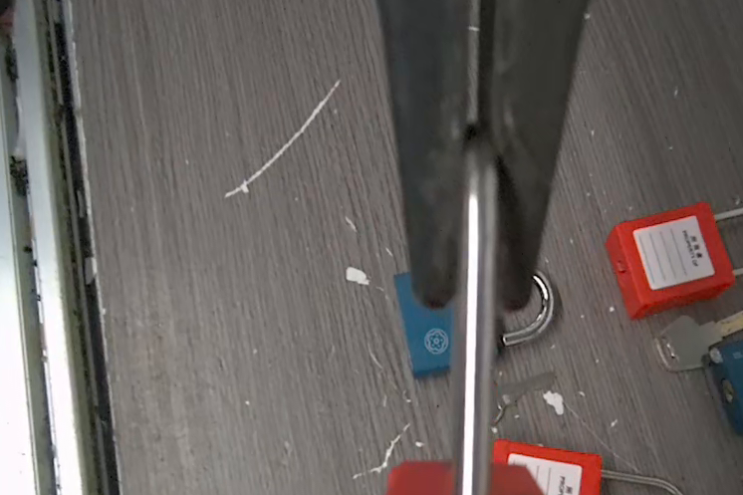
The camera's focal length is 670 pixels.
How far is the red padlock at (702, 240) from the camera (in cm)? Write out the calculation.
Actual size ≈ 4.0 cm
Opposite edges: (693, 205), (717, 295)
Size in pixels = √((717 − 693)² + (295 − 205)²) = 93 px
Depth = focal length × actual size / size in pixels = 670 × 4.0 / 93 = 28.8 cm
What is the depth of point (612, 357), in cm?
30.8
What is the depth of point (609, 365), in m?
0.307
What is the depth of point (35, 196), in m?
0.315
